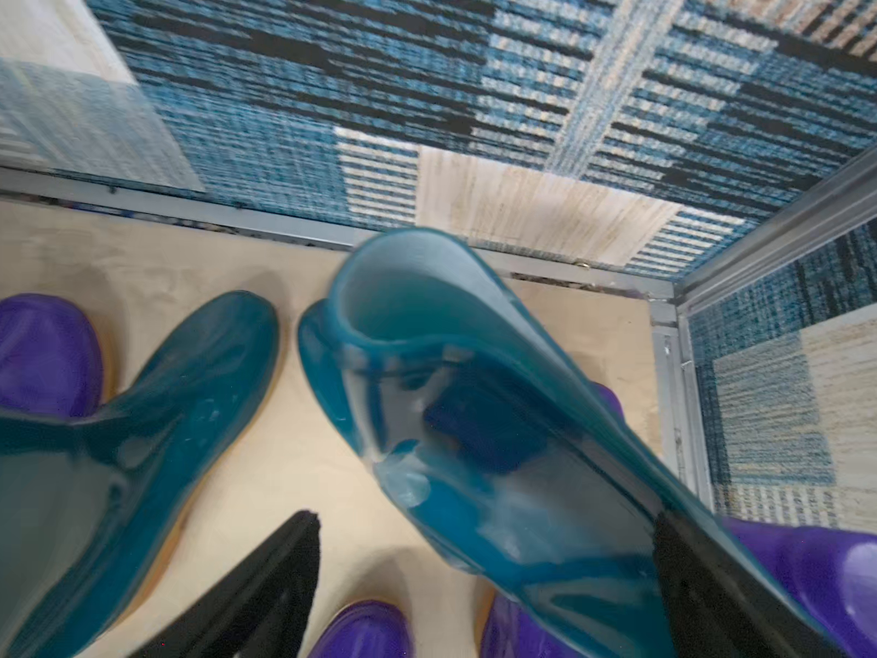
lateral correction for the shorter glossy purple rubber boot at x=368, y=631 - Left.
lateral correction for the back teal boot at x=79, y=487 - Left.
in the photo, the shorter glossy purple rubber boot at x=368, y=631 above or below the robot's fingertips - Below.
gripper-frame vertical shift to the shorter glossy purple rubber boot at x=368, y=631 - Down 20 centimetres.
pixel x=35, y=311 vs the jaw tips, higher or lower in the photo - Higher.
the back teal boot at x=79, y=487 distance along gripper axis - 8 centimetres.
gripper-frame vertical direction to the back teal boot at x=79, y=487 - Down.
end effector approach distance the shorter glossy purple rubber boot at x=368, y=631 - 8 centimetres.
